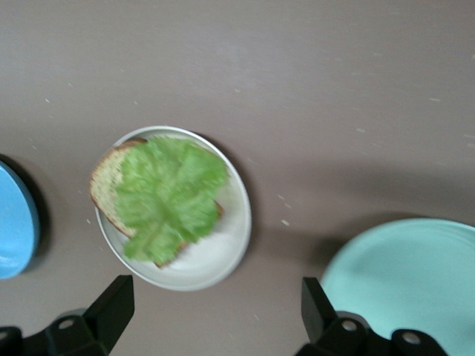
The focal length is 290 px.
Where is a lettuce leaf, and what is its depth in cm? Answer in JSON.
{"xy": [174, 177], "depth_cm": 31.0}
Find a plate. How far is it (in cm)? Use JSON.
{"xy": [203, 263], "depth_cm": 35.6}
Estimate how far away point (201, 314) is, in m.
0.38
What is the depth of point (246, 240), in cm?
31.6
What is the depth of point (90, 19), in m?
0.34
